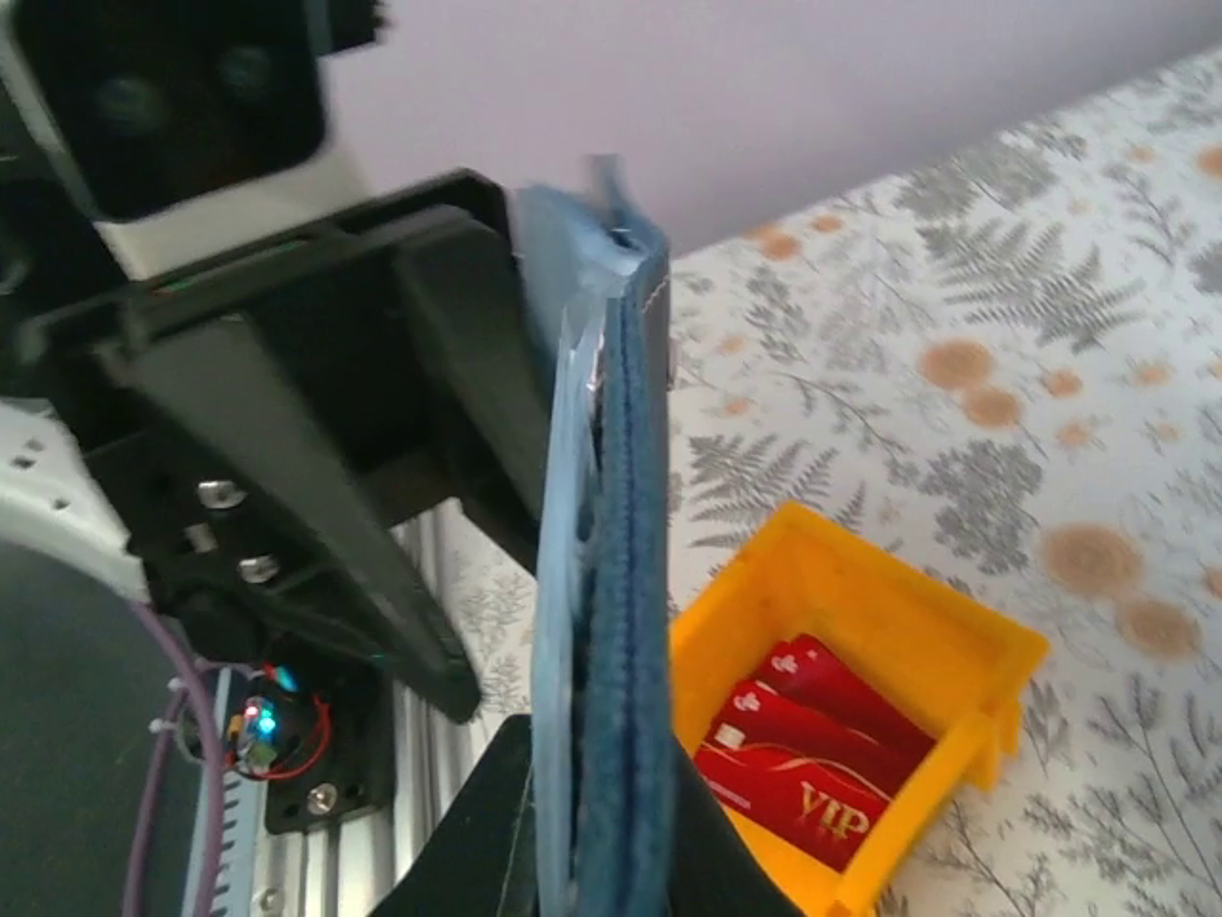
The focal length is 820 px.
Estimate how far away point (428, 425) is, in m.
0.186
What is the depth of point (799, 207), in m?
0.675
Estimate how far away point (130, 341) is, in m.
0.141
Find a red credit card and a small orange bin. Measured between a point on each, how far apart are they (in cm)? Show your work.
Red credit card: at (779, 788), depth ≈ 34.5 cm
Small orange bin: at (936, 650), depth ≈ 33.3 cm
Gap across the image ≈ 8.6 cm
Depth gap = 34.5 - 33.3 = 1.2 cm
Total distance = sqrt(gap across the image^2 + depth gap^2) = sqrt(8.6^2 + 1.2^2) = 8.7 cm
